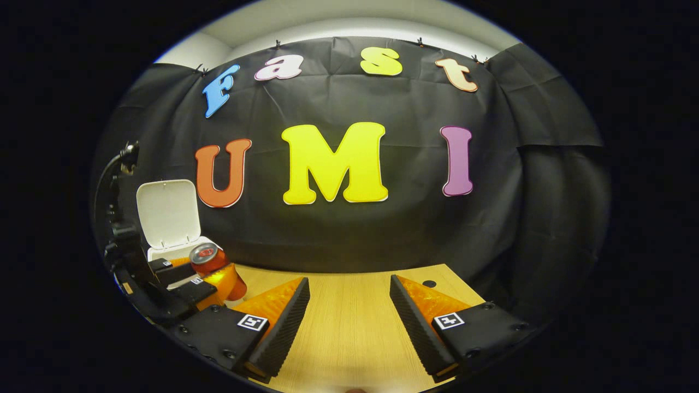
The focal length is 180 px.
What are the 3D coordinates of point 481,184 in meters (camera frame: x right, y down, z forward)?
(0.606, -0.090, 0.644)

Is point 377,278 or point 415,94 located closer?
point 415,94

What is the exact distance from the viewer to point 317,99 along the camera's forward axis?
1.908 feet

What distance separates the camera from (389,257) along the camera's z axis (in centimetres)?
73.6

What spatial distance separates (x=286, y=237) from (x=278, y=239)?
0.135 ft

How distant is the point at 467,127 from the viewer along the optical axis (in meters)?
0.587

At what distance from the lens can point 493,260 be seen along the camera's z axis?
752mm

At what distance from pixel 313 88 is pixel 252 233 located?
744 mm

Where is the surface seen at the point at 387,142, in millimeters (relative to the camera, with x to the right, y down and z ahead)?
(135, -250, 608)

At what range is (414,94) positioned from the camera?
57.5 cm

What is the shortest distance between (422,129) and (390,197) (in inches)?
13.34

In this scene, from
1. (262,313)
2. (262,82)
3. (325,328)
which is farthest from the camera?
(262,82)

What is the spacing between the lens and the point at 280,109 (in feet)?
1.901

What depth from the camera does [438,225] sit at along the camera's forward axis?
0.691 meters

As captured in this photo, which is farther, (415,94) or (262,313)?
(415,94)

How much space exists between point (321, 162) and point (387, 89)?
0.455 meters

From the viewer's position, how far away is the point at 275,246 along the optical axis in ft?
2.185

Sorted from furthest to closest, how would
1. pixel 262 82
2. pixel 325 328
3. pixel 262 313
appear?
pixel 262 82 → pixel 325 328 → pixel 262 313

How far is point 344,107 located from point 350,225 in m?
0.522

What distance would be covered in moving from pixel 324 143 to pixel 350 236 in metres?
0.414

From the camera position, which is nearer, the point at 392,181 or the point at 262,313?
the point at 262,313

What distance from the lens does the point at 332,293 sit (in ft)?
2.009

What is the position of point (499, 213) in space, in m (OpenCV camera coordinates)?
(0.787, 0.071, 0.675)
